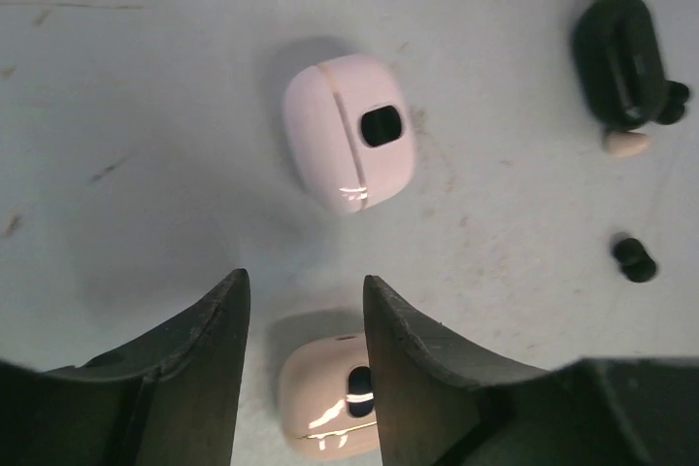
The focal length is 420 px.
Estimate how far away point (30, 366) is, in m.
0.130
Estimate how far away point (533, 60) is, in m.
0.201
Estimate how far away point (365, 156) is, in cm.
14.3
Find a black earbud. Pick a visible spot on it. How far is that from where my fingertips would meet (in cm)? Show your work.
Where the fingertips would meet: at (302, 283), depth ≈ 14.9 cm
Black earbud: at (640, 267), depth ≈ 23.5 cm
Forward = object depth - fingertip depth = 23.5 - 14.9 = 8.6 cm
Right of the fingertips ≈ 19.0 cm
Down from the fingertips ≈ 0.1 cm
Total distance = √(forward² + right² + down²) = √(8.6² + 19.0² + 0.1²) = 20.9 cm
